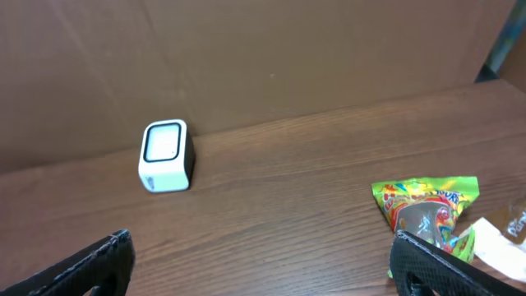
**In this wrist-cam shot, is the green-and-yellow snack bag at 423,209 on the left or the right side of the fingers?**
Right

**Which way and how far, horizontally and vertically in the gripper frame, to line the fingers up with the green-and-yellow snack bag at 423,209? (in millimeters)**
Right 216 millimeters / down 152 millimeters

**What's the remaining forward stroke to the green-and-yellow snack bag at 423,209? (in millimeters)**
Approx. 217 millimeters

